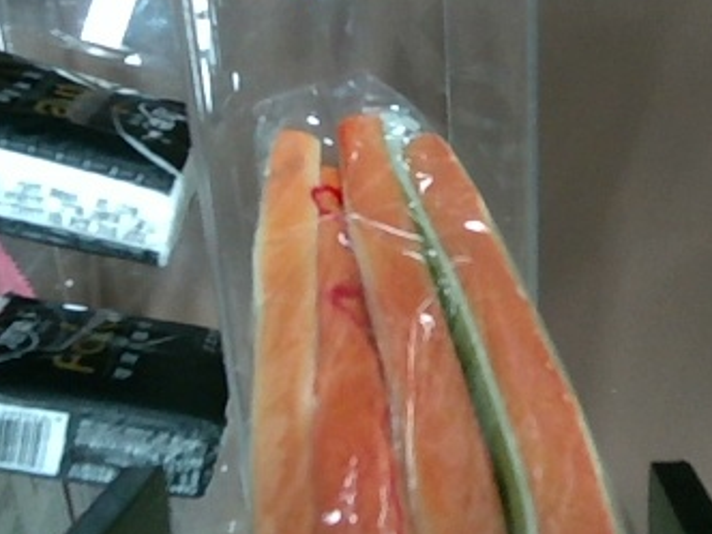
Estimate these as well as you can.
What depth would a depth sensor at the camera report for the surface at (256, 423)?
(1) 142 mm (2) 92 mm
1

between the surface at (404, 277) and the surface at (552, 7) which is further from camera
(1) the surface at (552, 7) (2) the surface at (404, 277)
1

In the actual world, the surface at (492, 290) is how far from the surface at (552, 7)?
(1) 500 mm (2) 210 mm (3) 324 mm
2

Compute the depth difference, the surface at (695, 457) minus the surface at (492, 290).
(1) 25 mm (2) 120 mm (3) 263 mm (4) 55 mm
3

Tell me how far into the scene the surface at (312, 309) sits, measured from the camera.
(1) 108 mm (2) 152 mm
2

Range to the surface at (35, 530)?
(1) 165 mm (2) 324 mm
2

